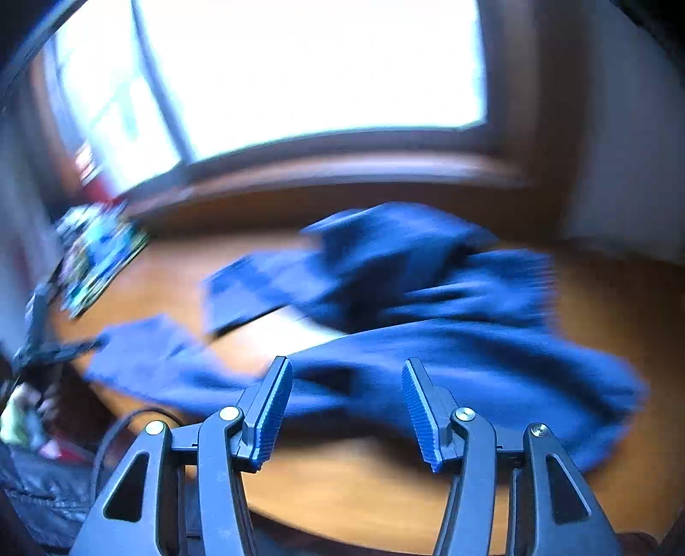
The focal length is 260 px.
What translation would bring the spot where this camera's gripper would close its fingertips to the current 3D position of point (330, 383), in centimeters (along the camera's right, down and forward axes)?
(-1.1, 3.7, 7.0)

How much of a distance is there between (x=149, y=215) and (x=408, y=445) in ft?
2.400

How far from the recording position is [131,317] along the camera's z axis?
36.8 centimetres

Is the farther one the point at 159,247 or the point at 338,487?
the point at 159,247

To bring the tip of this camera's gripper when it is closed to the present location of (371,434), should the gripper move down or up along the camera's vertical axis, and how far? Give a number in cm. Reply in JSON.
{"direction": "down", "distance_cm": 8.6}

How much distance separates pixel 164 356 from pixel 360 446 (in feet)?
0.914

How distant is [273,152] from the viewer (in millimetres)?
461

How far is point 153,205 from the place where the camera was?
1.705ft

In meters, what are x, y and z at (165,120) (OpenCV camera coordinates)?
(-0.414, -0.395, 0.410)

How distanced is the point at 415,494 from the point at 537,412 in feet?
0.376

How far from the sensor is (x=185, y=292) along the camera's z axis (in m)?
0.369

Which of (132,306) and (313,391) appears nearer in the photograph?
(313,391)

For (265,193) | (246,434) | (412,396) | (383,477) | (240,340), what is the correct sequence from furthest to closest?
(265,193)
(240,340)
(383,477)
(412,396)
(246,434)

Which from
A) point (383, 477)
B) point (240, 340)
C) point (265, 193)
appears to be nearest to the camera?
point (383, 477)

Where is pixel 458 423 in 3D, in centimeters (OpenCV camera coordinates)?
(3.5, 4.0, 6.6)

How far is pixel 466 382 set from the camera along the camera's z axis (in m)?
0.161

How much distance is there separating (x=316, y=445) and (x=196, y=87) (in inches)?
27.31

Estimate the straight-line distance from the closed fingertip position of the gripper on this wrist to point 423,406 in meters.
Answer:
0.058

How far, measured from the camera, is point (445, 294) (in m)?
0.230

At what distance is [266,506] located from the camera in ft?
0.546

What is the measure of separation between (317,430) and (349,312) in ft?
0.402

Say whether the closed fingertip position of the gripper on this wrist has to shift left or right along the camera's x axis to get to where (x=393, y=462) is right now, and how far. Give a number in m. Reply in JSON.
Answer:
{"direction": "right", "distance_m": 0.040}

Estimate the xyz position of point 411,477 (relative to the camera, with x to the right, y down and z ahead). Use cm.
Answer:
(5.4, 15.1, 16.7)

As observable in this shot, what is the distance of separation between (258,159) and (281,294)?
0.334m

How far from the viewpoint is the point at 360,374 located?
0.186 meters

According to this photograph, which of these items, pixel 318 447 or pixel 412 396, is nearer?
pixel 412 396

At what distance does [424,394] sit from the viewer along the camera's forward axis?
8.2cm
